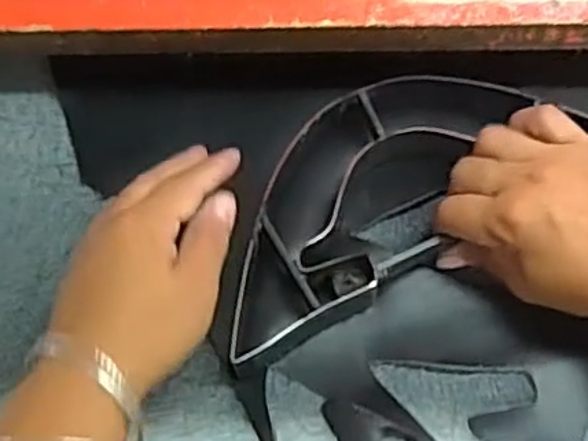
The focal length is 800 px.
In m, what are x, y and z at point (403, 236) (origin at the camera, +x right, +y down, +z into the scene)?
(0.064, 0.010, 0.470)

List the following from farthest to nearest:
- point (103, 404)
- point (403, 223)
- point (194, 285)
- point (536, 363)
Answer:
point (403, 223) → point (536, 363) → point (194, 285) → point (103, 404)

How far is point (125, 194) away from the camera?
40.9cm

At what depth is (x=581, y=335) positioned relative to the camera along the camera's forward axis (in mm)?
435

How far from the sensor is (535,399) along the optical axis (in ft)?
1.39

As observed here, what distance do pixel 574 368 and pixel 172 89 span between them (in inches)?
12.29

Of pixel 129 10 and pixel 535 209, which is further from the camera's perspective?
pixel 129 10

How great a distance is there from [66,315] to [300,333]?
0.14 metres

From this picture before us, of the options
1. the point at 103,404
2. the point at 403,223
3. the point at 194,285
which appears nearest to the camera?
the point at 103,404

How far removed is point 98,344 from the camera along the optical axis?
349 millimetres

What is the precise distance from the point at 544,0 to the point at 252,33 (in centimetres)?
16.8

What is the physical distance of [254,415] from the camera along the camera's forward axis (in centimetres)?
42.0

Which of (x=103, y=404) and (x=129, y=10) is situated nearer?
(x=103, y=404)

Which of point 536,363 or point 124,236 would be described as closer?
point 124,236

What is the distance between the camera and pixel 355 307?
0.45m

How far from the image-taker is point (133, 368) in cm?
35.3

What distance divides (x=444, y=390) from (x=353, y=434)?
0.179 feet

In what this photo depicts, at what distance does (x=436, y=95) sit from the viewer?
0.53m

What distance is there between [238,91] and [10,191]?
166 millimetres

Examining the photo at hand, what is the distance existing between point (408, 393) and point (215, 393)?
105mm

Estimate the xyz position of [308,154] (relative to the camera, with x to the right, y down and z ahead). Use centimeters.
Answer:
(0.9, -4.1, 49.6)

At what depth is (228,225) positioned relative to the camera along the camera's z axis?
0.41m

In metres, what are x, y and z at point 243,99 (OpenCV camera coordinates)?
(-0.035, -0.083, 0.552)
